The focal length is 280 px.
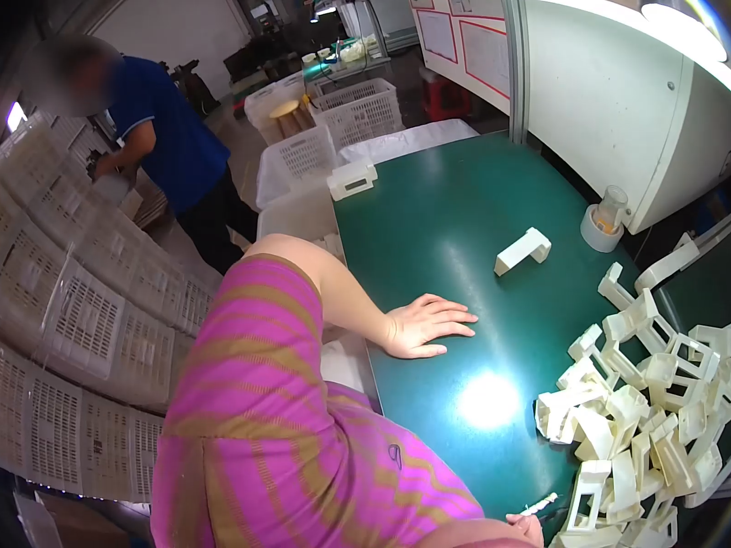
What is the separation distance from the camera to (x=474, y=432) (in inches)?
13.71

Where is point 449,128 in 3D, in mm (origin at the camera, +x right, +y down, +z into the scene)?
(344, -603, 1013)

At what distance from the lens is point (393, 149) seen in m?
1.021

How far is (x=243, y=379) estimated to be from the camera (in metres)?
0.126

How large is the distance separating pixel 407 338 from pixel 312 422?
1.010 feet

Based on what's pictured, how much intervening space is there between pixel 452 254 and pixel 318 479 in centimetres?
47.7

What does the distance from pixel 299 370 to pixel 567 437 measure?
1.212 ft

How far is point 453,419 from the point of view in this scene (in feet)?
1.212

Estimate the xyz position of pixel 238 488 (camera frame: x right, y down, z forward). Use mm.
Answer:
(-53, 88, 81)

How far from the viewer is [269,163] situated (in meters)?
1.238

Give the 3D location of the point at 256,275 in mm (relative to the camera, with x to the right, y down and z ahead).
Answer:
(-85, 0, 209)

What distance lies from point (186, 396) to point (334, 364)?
450mm

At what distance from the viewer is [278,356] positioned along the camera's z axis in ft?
0.486

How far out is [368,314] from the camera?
39.3 centimetres

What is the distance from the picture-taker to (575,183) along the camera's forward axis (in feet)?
1.697

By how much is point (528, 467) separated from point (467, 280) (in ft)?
1.127

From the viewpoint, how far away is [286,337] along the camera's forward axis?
0.168m
